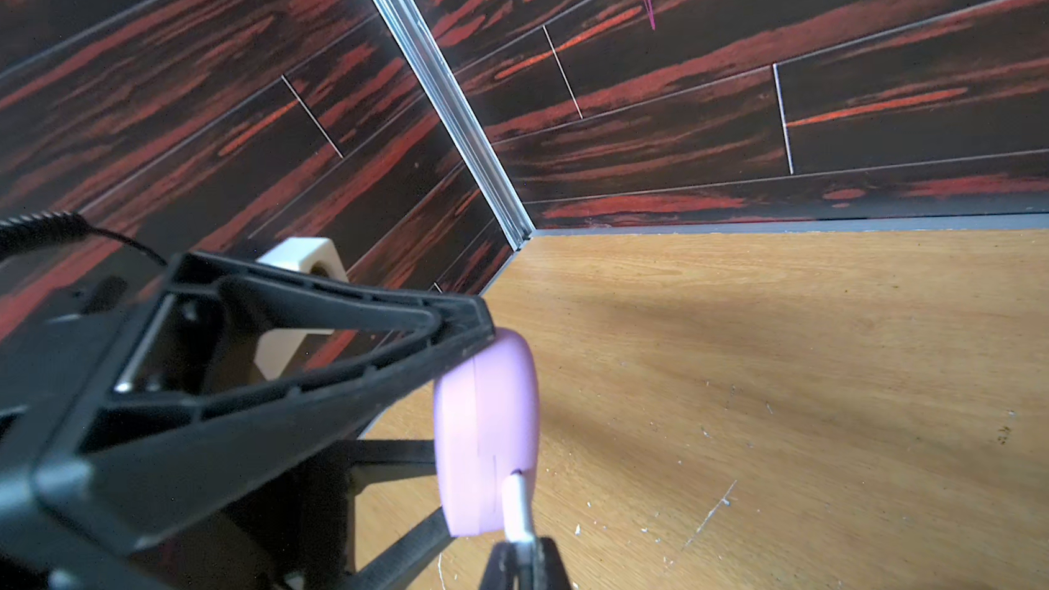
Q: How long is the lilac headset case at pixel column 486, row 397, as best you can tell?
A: 1.8 inches.
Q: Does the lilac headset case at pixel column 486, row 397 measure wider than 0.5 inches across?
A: Yes.
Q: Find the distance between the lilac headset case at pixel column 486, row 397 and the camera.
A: 3.9 inches.
